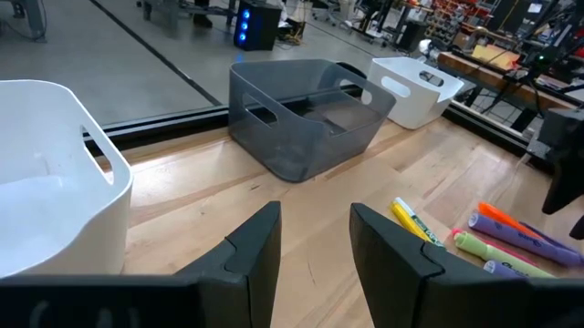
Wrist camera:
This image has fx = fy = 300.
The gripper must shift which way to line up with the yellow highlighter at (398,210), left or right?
right
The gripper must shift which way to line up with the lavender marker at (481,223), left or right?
right
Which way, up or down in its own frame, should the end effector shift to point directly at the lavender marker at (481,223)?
down
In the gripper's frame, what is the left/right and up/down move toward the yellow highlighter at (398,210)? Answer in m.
right by 0.10 m, down by 0.10 m
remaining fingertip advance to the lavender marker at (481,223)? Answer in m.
approx. 0.20 m
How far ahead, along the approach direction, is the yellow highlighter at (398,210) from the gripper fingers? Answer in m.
approx. 0.19 m
